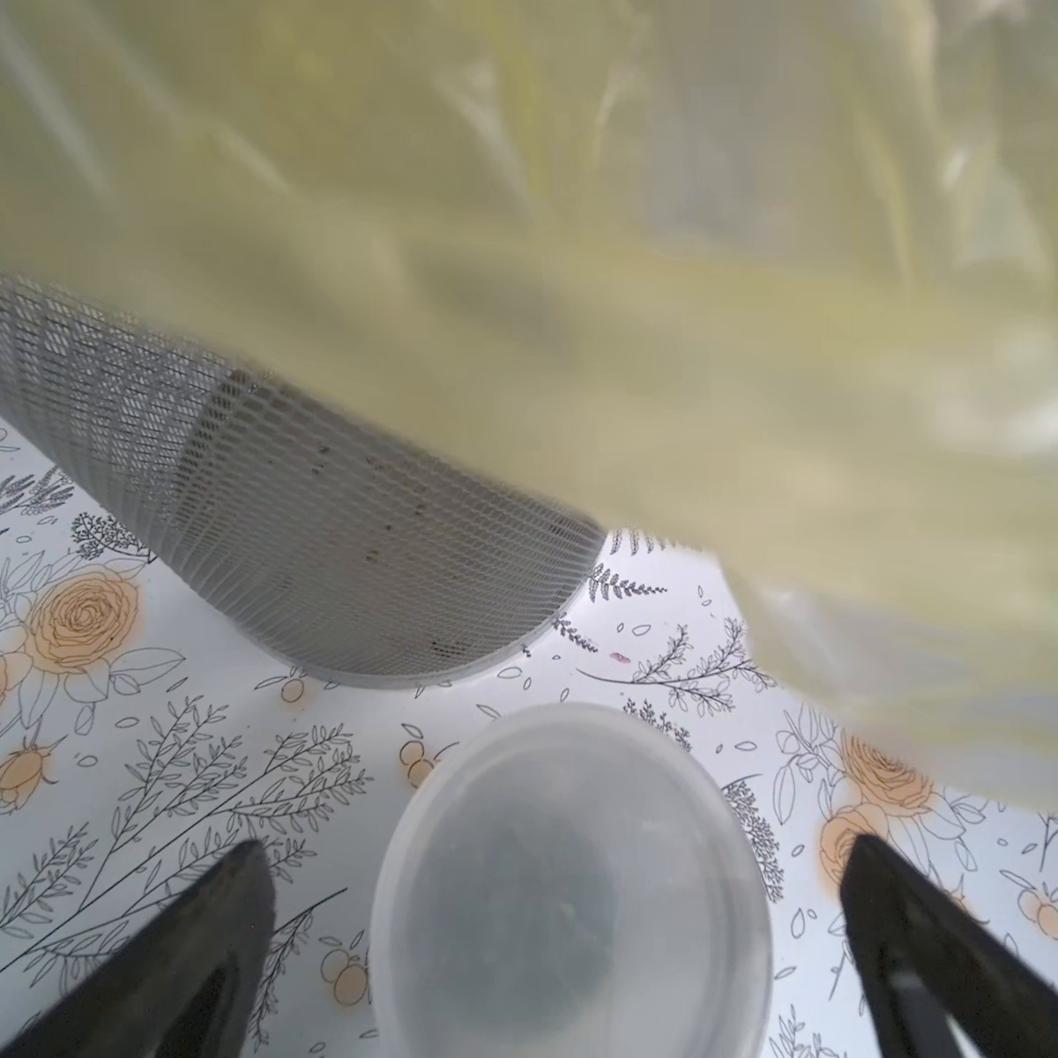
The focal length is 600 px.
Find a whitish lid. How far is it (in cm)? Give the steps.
Pixel: (569, 881)
Endpoints: (377, 880), (763, 880)
Apparent size = 763 − 377 = 386 px
Real size ≈ 6.5 cm
Depth = focal length × real size ÷ apparent size = 600 × 6.5 ÷ 386 = 10.1 cm
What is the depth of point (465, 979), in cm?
9.5
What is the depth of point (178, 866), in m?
0.198
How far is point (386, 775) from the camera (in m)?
0.219
